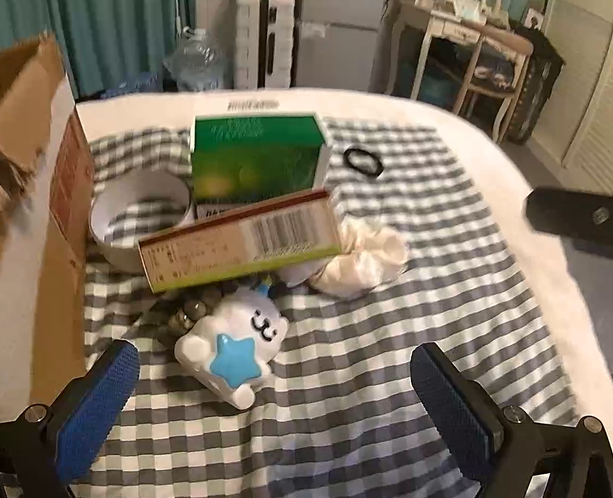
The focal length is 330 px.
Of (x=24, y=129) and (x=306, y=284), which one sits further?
(x=306, y=284)

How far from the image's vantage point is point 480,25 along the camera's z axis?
111.9 centimetres

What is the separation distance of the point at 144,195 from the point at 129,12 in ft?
6.124

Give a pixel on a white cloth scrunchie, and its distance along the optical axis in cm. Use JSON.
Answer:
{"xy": [364, 261], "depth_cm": 21.3}

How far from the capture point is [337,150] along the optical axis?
11.82 inches

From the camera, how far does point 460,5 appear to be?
4.080 ft

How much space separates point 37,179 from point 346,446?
0.210 m

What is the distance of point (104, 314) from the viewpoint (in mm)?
184

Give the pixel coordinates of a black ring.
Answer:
(364,161)

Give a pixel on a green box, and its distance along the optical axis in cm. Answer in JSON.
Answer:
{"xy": [256, 154], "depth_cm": 19.1}

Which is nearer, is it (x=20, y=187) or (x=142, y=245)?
(x=20, y=187)

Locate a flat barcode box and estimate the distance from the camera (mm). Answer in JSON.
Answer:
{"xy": [240, 240], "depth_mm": 141}

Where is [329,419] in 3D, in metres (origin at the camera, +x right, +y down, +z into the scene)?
(0.014, 0.092, 0.163)

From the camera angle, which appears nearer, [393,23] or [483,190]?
[483,190]

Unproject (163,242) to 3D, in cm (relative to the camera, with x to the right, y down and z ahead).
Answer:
(-6.9, -0.3, 15.1)

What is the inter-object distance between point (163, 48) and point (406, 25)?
4.499ft

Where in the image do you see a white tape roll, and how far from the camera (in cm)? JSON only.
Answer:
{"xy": [140, 218], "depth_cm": 23.4}

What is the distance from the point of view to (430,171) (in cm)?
31.2

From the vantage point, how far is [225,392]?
14.8cm

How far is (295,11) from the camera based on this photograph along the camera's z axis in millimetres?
1225

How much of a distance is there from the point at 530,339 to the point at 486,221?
0.393 feet

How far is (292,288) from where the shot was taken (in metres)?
0.216

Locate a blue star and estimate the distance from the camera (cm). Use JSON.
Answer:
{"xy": [233, 349], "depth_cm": 15.0}
